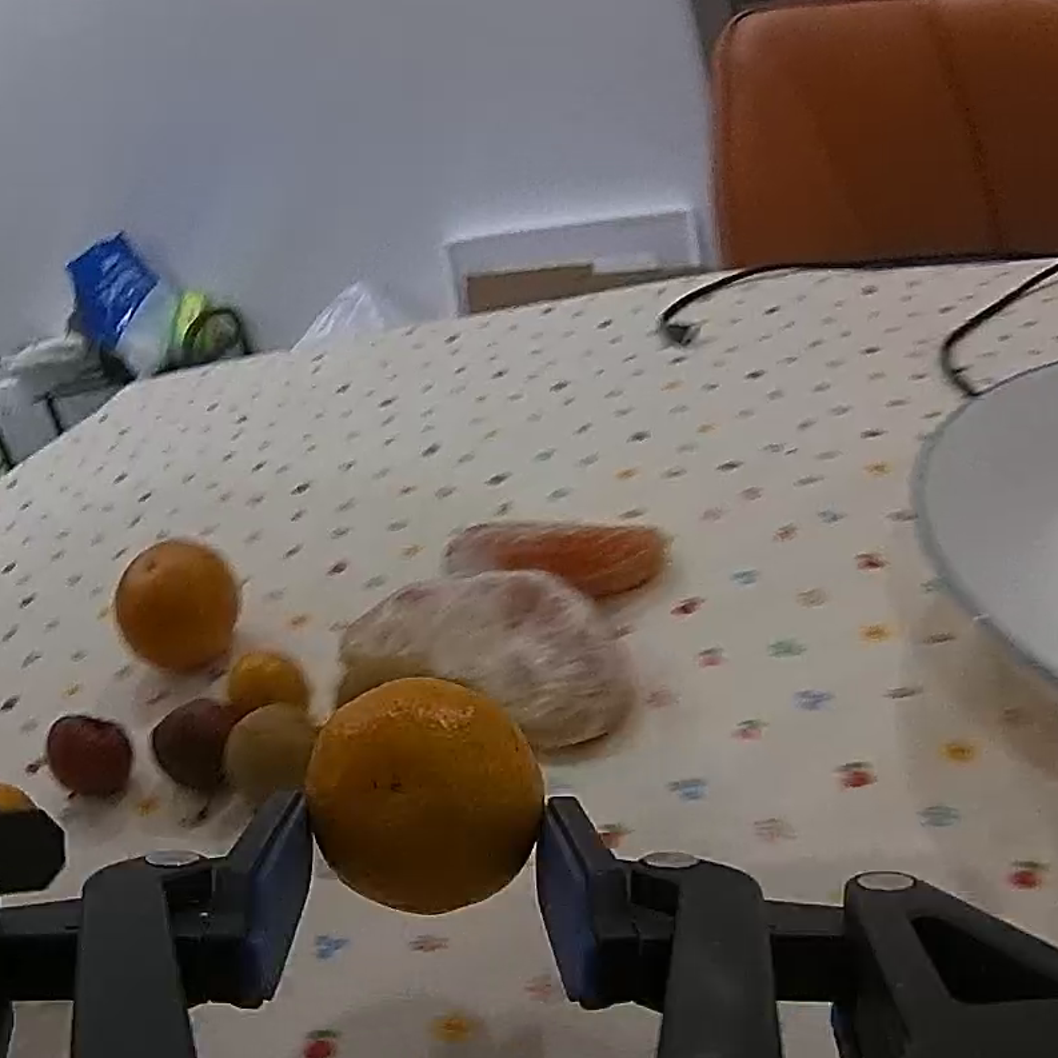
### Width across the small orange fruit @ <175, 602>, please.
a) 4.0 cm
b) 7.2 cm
a

